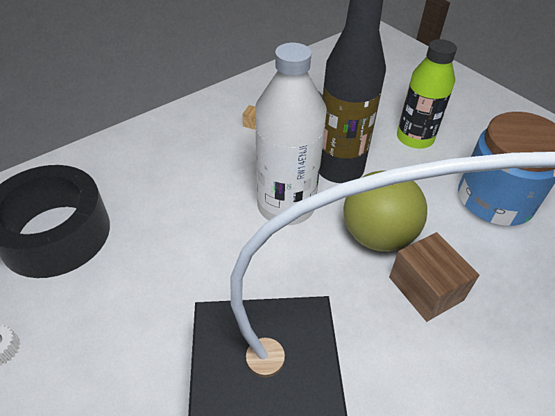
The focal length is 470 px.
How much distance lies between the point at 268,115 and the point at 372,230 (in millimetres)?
145

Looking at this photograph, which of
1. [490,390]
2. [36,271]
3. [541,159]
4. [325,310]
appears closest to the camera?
[541,159]

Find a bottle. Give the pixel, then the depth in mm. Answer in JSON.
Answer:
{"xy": [428, 96], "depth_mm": 541}

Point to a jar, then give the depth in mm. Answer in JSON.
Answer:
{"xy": [510, 186], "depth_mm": 469}

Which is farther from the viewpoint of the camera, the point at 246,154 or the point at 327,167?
the point at 246,154

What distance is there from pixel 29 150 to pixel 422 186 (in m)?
1.358

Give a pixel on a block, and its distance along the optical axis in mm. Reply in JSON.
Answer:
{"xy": [432, 276], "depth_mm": 417}

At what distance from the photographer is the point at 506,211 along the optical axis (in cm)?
49.3

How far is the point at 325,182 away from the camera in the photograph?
55.6cm

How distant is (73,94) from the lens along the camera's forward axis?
5.588ft

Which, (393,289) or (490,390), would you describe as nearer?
(490,390)

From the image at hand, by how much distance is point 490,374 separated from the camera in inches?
15.97

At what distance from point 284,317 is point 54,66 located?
180.4 centimetres

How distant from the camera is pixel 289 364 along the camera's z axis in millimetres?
343

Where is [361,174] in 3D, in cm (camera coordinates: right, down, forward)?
(9.9, -4.0, 55.9)

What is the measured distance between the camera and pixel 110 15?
6.880ft

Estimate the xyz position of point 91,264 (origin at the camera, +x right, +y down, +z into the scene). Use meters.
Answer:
(-0.187, 0.057, 0.474)

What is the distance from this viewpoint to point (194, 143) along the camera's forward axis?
598 millimetres

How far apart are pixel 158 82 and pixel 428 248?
5.029 ft

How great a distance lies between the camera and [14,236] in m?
0.436
